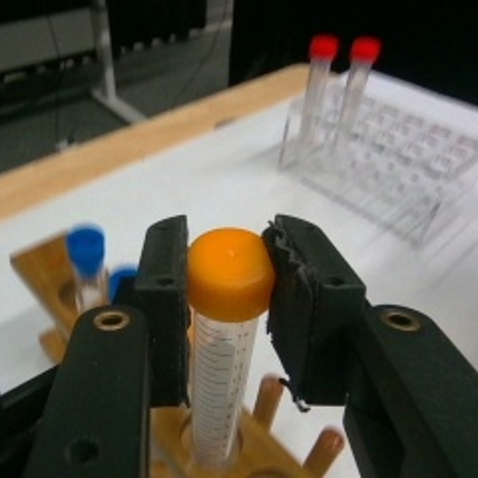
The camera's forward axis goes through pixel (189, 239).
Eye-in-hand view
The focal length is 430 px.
Input: Please state where the orange-capped tube is relative to the camera as three numbers (x, y, z) in cm, using axes x right, y down, z forward.
Output: 0.8, 0.5, 8.8
